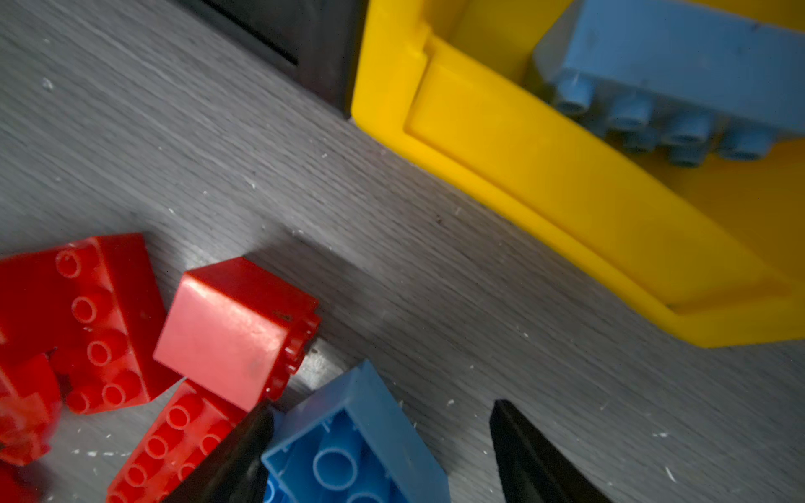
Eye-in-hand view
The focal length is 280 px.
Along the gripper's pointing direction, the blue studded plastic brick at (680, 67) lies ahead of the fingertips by 0.016 m.
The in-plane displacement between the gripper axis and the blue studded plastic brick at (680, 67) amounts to 0.068 m to the right and 0.095 m up.
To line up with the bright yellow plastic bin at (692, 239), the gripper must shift right.
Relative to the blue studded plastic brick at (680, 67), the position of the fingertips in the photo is lower.
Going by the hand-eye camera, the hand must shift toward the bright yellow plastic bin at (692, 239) up.
